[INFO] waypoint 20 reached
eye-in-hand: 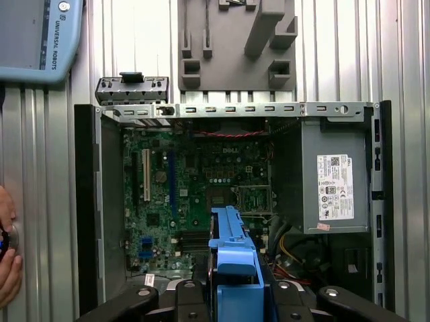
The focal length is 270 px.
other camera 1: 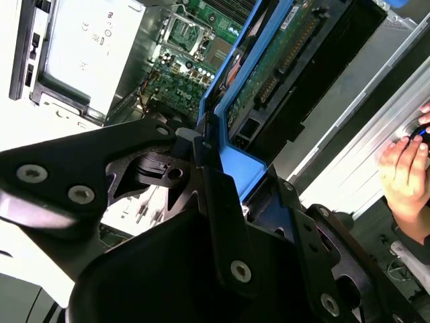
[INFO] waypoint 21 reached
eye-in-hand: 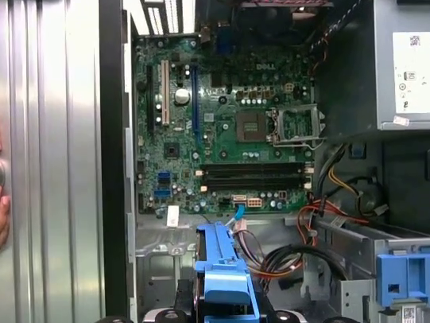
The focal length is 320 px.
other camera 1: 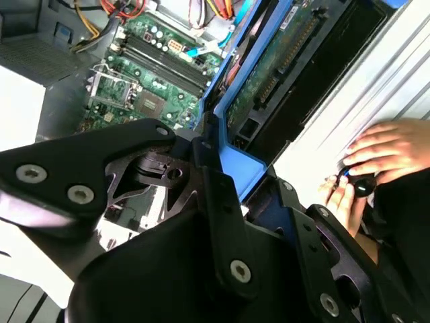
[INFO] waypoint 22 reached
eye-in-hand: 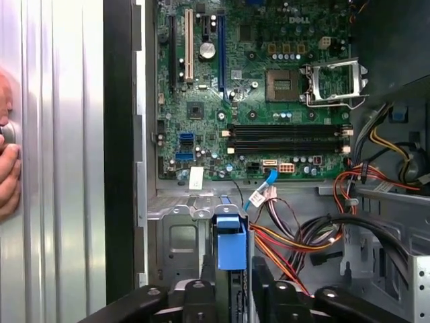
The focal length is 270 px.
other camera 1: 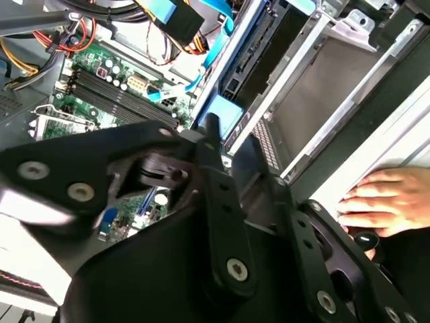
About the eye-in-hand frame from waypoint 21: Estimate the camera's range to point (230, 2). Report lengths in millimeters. Its depth is about 320 mm.
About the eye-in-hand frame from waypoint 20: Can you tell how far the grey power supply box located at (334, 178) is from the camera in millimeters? Its depth is about 315 mm.
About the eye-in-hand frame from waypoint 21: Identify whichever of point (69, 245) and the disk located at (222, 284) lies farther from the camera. Probably point (69, 245).
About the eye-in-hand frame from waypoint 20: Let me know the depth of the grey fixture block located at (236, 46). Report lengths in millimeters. That's 465 mm.
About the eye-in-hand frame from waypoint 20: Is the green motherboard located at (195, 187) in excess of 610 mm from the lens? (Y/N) N.
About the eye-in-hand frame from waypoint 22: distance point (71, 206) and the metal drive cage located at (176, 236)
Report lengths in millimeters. Roughly 144 mm.
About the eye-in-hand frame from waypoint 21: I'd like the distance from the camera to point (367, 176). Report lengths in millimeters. I'd estimate 460 mm.
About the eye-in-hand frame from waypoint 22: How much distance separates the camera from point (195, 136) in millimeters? It's about 331 mm away.
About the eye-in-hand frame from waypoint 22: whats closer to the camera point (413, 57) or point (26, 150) Point (413, 57) is in front.
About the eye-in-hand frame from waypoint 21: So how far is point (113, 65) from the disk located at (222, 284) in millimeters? Somewhere around 224 mm.
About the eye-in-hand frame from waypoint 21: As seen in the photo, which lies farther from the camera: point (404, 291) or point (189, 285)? The more distant is point (404, 291).
